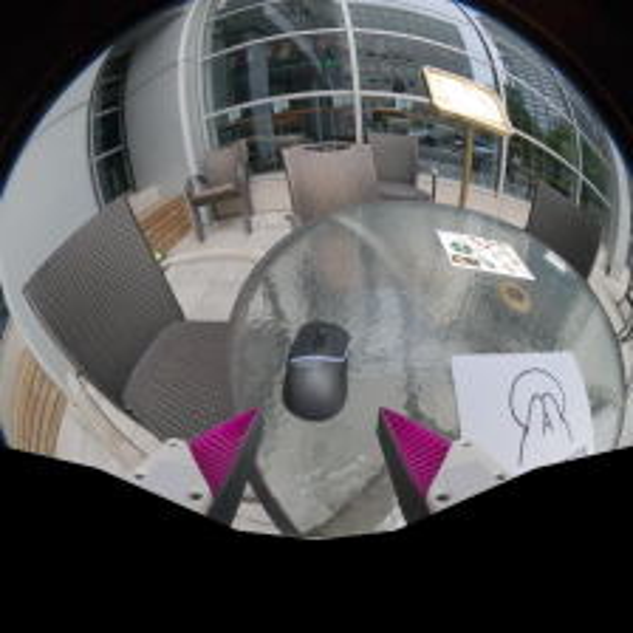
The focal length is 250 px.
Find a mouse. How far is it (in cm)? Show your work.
Pixel: (317, 371)
Edges: (287, 368), (346, 372)
Size in pixels = √((346 − 287)² + (372 − 368)²) = 59 px
Actual size ≈ 5.7 cm
Distance = focal length × actual size / size in pixels = 250 × 5.7 / 59 = 24.2 cm
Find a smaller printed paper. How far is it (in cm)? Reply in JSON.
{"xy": [487, 255], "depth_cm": 42.0}
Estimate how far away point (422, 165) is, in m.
2.282
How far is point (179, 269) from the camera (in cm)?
197.3
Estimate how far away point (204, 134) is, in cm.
208.1
